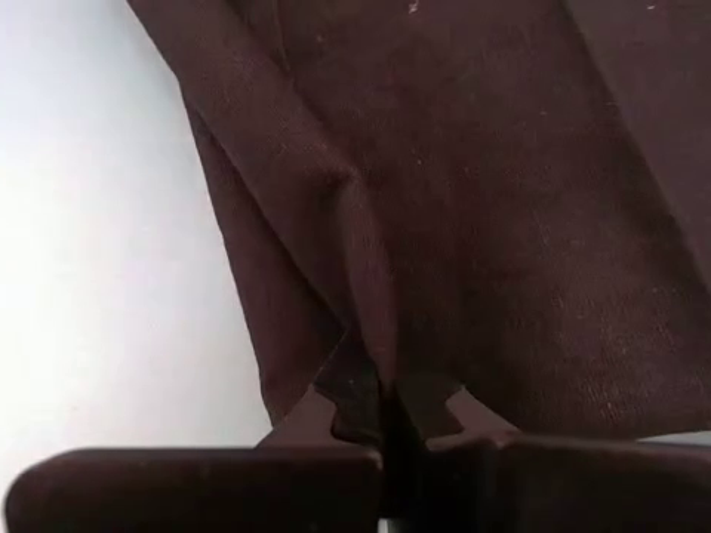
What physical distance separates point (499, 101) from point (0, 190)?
15.5cm

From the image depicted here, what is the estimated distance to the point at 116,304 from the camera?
0.136 m

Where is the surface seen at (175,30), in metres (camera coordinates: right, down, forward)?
(-0.052, -0.069, 0.135)

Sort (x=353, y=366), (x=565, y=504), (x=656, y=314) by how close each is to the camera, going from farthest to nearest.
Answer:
(x=656, y=314) → (x=353, y=366) → (x=565, y=504)

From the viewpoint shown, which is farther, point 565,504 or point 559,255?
point 559,255

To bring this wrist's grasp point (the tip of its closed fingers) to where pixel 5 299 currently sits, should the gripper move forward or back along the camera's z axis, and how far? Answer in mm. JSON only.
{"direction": "forward", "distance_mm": 30}

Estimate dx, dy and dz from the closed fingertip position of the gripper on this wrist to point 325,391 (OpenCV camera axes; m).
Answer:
(-0.008, 0.000, -0.037)

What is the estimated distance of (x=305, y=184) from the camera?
0.127 m

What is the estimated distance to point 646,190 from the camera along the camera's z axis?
0.124 metres

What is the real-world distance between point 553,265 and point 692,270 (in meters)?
0.031

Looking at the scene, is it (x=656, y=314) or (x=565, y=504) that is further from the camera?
(x=656, y=314)

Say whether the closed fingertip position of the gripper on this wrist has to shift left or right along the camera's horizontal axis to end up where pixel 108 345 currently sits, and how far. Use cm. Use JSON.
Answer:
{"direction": "left", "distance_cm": 7.5}

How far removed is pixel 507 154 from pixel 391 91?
0.038 m

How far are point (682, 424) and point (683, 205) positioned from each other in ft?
0.171

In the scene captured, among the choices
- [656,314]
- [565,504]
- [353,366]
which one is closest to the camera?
[565,504]

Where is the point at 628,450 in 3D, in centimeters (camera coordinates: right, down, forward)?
(2.1, 1.4, 3.7)

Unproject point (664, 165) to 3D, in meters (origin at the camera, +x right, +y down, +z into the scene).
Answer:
(0.077, -0.025, 0.123)

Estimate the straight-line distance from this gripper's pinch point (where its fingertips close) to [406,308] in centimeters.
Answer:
2.1

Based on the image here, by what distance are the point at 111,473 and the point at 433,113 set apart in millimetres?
126

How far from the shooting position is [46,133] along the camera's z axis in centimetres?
14.7

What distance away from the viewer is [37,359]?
13.6 cm

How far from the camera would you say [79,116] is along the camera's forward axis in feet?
0.481

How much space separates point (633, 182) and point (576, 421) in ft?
0.200

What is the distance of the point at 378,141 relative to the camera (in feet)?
0.448

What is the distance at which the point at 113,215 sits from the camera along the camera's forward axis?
0.141 m

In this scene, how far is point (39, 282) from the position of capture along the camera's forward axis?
139mm

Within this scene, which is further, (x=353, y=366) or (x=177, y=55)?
(x=177, y=55)
